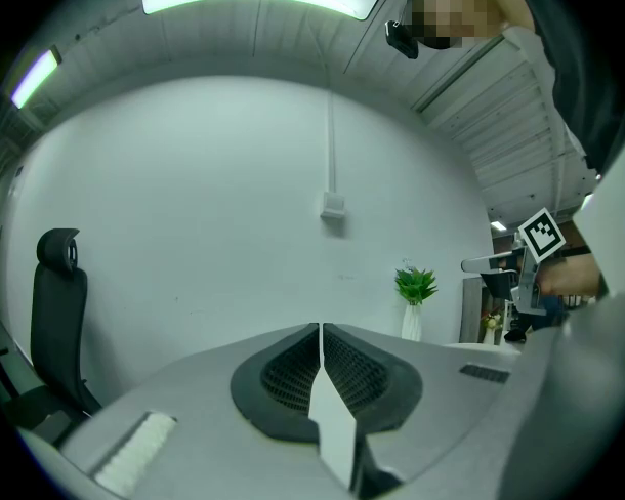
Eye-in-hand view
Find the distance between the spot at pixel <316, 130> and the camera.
~0.627 meters
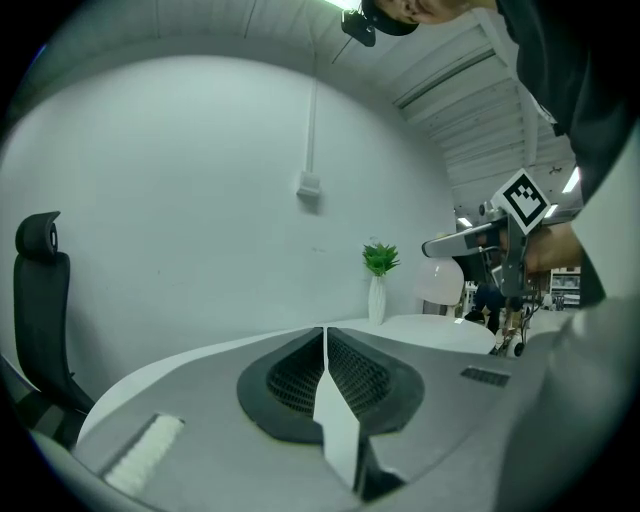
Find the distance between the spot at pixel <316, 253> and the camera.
~0.622 meters
